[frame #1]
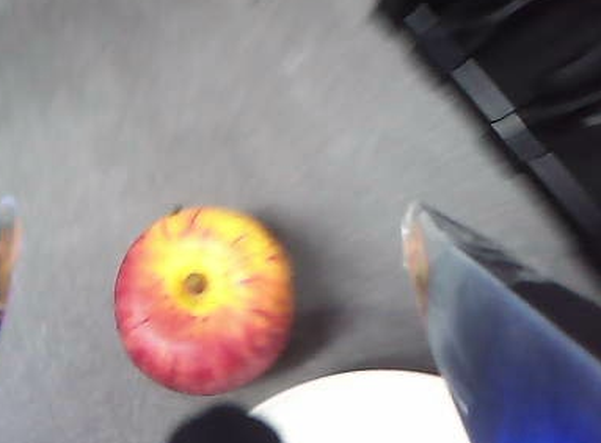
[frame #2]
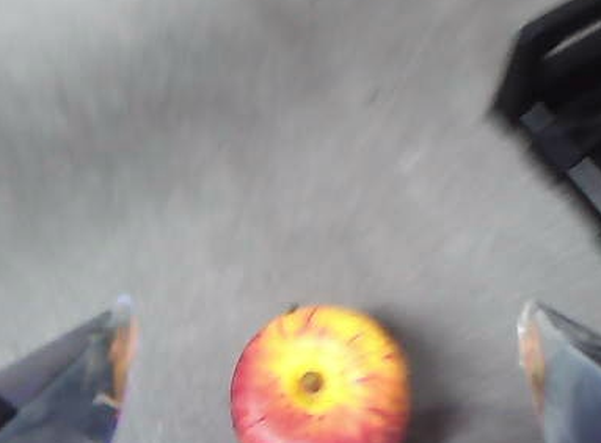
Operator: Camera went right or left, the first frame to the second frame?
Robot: Left.
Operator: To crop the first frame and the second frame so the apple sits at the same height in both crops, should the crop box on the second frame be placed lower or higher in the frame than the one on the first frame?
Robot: Lower.
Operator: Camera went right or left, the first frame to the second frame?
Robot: Left.
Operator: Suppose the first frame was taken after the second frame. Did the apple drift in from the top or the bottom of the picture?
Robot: The bottom.
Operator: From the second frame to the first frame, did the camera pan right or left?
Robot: Right.
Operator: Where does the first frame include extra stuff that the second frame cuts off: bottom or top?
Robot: Bottom.
